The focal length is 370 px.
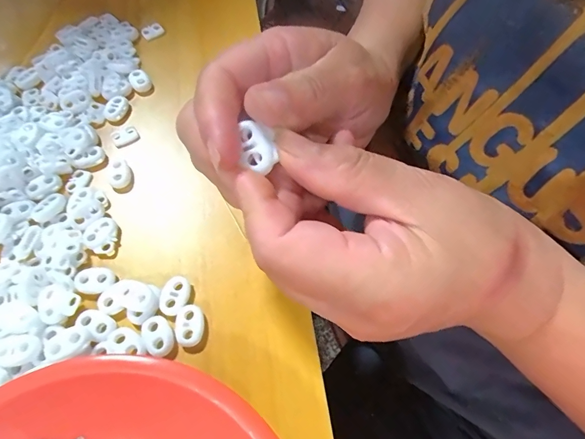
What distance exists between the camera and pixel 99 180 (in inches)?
9.90

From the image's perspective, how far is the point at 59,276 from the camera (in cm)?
21.7

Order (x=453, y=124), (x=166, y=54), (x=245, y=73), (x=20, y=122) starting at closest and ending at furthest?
(x=245, y=73)
(x=453, y=124)
(x=20, y=122)
(x=166, y=54)

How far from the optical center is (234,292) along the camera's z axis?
0.220 meters

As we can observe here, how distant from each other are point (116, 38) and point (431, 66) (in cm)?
26.3

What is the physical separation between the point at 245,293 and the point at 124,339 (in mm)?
68

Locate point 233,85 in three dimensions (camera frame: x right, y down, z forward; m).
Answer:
(-0.023, -0.051, 0.143)

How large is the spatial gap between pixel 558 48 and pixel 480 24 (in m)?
0.039

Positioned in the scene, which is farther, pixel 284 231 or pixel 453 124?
pixel 453 124

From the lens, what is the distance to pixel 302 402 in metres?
0.192

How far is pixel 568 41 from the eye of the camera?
0.516 feet

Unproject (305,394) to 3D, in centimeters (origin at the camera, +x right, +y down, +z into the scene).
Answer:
(0.7, 9.0, 19.3)

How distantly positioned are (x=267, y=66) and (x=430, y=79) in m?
0.098

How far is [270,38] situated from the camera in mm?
155

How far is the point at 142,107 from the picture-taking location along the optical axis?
29.1 centimetres

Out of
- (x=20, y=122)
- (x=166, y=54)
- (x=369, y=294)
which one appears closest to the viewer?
(x=369, y=294)

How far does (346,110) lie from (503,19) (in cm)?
8.9

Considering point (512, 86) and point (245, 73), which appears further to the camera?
point (512, 86)

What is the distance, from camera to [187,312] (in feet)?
0.686

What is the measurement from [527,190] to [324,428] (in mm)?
148

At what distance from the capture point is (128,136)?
0.270 m

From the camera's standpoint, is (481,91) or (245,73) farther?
(481,91)

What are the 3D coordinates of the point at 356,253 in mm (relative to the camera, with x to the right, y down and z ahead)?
(20, 11, 115)
